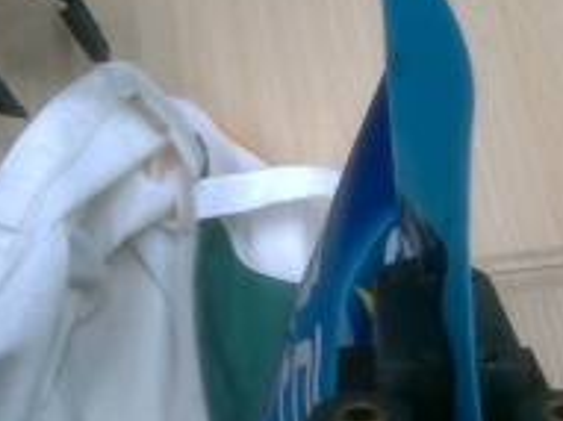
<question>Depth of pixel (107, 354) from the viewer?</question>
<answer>429 mm</answer>
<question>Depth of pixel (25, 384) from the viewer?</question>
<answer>366 mm</answer>
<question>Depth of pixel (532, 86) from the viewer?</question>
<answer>532 mm</answer>
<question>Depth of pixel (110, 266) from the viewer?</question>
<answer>448 mm</answer>
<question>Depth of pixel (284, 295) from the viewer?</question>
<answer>378 mm</answer>
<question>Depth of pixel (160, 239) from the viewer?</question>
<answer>448 mm</answer>
